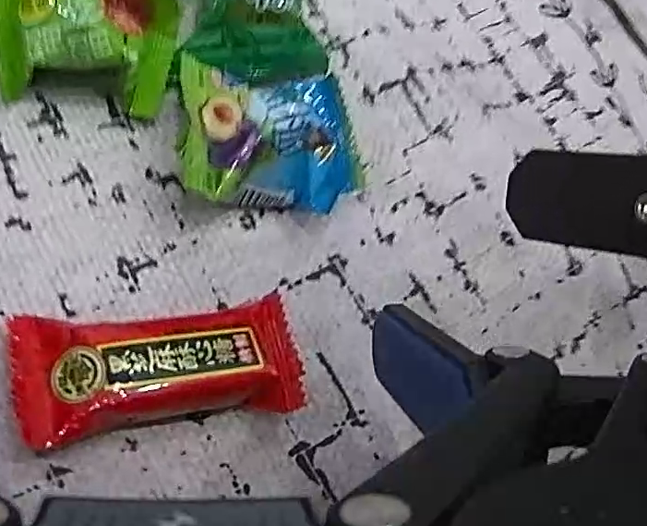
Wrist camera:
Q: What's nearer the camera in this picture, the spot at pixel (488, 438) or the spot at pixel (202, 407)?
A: spot at pixel (488, 438)
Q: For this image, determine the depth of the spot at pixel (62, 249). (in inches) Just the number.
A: 6.7
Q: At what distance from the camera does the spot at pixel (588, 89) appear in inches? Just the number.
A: 10.8
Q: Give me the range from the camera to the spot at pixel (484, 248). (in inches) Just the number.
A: 8.9
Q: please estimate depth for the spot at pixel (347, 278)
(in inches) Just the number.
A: 8.1
